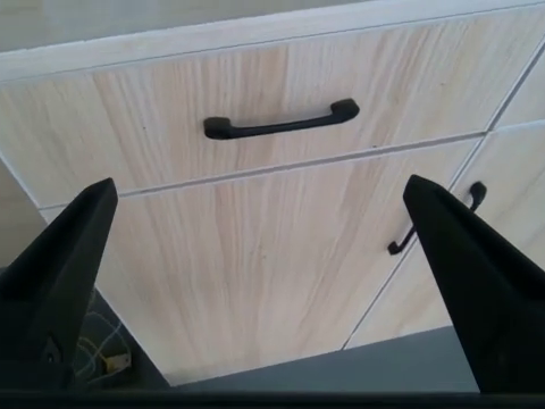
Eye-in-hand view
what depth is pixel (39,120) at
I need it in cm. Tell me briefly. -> The distance between the lens and pixel (39,120) is 24.8 cm.
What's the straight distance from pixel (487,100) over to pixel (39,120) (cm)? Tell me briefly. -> The straight-line distance between pixel (487,100) and pixel (39,120) is 42.2 cm.
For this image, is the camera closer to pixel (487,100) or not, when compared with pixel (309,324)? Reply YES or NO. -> YES.
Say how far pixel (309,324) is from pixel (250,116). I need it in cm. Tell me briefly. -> As the crow flies, pixel (309,324) to pixel (250,116) is 59.3 cm.
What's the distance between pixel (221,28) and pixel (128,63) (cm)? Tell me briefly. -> The actual distance between pixel (221,28) and pixel (128,63) is close to 6.8 cm.
